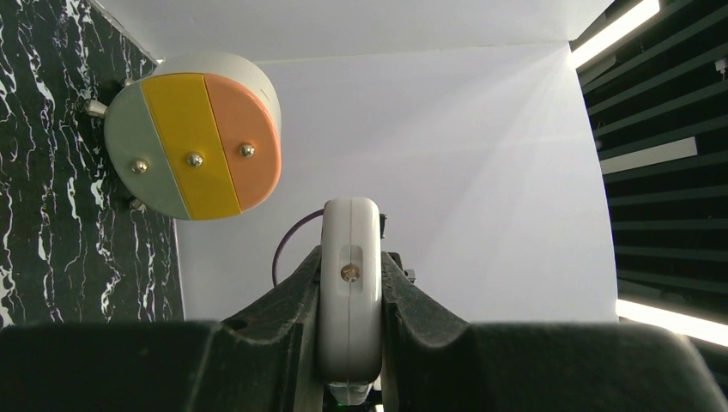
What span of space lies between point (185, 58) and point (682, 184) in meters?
2.398

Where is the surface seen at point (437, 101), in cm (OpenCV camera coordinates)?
(18.7, -25.2, 86.5)

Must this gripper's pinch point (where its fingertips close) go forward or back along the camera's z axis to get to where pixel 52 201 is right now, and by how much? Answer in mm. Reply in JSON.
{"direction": "forward", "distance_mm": 276}

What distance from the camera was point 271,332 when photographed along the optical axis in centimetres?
6.7

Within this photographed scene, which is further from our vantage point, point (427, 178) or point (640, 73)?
point (640, 73)

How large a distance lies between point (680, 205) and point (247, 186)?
2332mm

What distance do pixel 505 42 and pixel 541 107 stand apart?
180 mm

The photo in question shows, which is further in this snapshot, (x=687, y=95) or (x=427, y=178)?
(x=687, y=95)

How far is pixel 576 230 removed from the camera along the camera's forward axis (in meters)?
0.834

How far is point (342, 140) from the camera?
0.850 meters

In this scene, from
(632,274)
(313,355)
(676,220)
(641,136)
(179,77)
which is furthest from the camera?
(632,274)

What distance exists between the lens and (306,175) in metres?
0.841

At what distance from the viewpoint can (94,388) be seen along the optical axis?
0.100 ft

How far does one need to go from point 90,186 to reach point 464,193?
69.5cm

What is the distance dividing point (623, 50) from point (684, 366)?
283.6 cm

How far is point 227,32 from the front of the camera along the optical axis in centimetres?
72.8

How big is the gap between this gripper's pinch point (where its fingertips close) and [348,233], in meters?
0.042

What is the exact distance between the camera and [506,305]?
0.820 m

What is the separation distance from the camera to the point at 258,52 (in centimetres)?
81.3

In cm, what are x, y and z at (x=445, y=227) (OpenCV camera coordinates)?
(19.6, 4.1, 83.2)

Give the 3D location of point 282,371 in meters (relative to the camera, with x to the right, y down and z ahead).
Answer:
(-0.013, 0.028, 0.064)

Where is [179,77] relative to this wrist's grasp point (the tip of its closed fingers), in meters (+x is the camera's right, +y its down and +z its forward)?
(-0.229, -0.190, 0.331)

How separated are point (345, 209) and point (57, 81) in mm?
532

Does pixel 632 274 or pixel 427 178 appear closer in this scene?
pixel 427 178

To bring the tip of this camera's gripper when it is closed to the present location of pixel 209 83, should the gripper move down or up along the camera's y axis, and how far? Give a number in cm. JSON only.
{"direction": "up", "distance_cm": 18.5}

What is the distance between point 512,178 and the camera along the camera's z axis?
2.774ft

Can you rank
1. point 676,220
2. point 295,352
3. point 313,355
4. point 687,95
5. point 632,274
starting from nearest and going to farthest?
point 295,352 → point 313,355 → point 687,95 → point 676,220 → point 632,274
